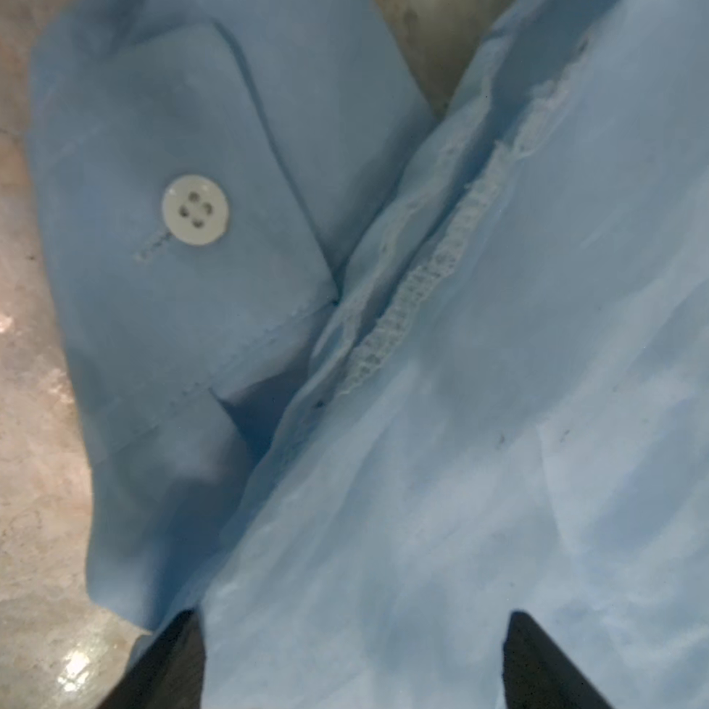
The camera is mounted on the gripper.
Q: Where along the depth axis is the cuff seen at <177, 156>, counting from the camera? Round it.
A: 0.09 m
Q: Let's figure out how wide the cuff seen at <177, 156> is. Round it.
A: 0.05 m
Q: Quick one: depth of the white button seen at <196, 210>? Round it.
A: 0.10 m
